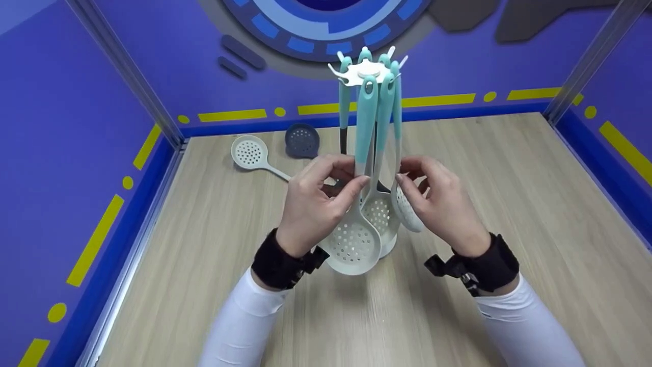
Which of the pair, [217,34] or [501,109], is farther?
[501,109]

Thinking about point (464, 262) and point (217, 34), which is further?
point (217, 34)

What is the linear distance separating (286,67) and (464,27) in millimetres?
453

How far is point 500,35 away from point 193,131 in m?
0.919

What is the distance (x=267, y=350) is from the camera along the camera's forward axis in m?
0.499

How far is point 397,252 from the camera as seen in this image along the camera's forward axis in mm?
594

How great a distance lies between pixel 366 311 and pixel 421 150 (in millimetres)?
465

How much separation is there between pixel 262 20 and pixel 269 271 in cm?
58.6

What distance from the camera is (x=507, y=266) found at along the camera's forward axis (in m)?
0.358

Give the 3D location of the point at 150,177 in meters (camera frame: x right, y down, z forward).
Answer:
(-0.507, -0.004, 0.799)

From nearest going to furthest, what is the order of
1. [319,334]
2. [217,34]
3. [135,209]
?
[319,334]
[217,34]
[135,209]

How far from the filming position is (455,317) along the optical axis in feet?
1.662

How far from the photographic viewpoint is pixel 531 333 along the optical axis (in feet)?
1.213

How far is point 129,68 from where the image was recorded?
0.701 m

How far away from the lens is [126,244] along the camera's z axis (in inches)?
28.08

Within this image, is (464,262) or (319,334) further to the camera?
(319,334)

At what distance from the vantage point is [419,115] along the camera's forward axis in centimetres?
84.9

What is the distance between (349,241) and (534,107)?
0.784 meters

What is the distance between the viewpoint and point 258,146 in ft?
2.640

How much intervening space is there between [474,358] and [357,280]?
0.236 meters

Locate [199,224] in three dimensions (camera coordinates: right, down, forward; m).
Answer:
(-0.312, 0.116, 0.685)

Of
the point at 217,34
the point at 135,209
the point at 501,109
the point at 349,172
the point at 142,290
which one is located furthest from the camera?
the point at 501,109

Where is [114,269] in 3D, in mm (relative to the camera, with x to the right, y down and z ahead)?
(-516, 227, 669)
